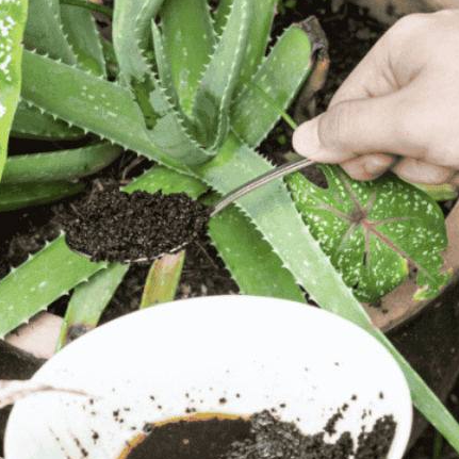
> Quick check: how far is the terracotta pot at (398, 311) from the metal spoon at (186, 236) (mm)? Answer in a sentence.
The terracotta pot at (398, 311) and the metal spoon at (186, 236) sit about 106 millimetres from each other.
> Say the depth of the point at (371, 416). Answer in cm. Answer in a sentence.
Relative to the camera, the point at (371, 416) sits at a depth of 39.1 centimetres.
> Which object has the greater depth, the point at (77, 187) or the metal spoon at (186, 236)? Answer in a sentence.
Between the point at (77, 187) and the metal spoon at (186, 236), the object deeper in the scene is the point at (77, 187).
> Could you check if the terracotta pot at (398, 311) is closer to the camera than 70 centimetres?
Yes.
